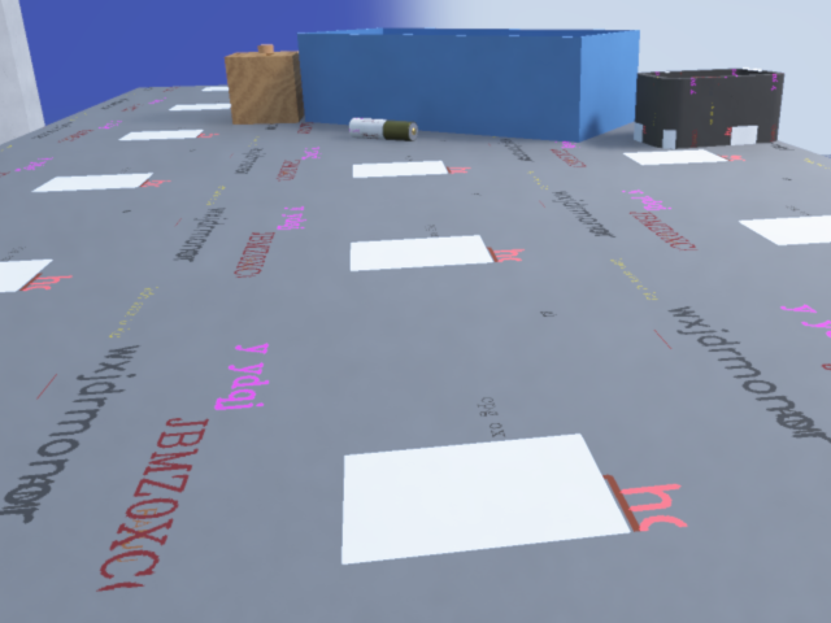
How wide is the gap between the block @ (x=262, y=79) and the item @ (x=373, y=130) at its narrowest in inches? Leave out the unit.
4.9
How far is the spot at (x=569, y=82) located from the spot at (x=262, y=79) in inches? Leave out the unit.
13.4
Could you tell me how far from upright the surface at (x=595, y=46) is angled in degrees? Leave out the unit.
0
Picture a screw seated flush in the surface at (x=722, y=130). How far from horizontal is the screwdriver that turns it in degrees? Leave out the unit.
0
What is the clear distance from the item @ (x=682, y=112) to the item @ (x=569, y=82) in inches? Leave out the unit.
1.4
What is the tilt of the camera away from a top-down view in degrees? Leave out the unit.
69
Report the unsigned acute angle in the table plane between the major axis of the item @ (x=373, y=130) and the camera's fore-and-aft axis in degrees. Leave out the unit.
59
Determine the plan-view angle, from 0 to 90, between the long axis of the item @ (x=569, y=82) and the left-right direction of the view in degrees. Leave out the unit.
34
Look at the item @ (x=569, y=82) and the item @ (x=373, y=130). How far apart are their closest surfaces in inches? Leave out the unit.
1.9
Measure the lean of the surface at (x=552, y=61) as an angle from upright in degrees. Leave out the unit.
0
